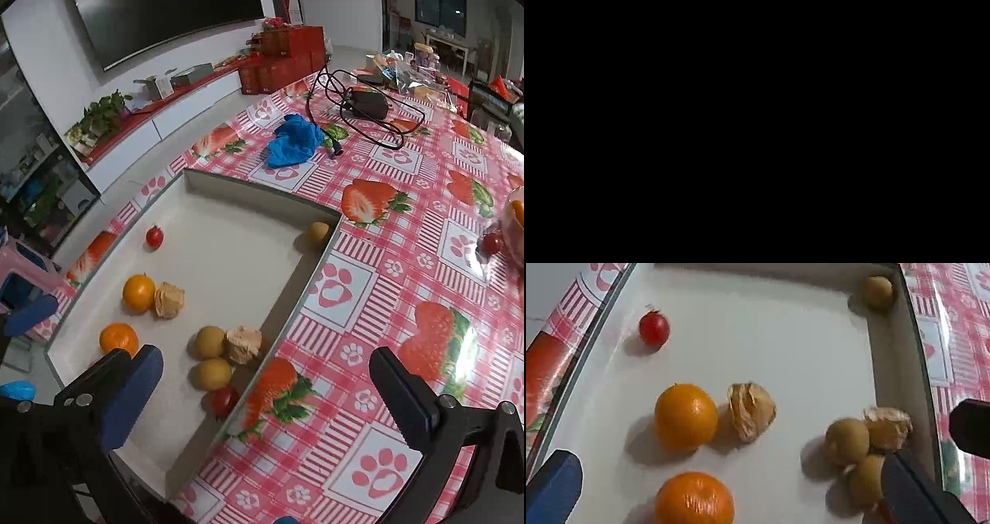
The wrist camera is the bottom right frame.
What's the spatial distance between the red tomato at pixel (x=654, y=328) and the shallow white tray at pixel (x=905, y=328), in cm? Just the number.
17.6
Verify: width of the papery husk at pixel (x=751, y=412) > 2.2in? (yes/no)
No
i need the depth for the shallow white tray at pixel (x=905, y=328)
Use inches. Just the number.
9.2
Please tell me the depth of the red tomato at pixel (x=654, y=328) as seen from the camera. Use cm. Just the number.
23.2
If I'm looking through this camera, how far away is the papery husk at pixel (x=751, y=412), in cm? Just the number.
18.8
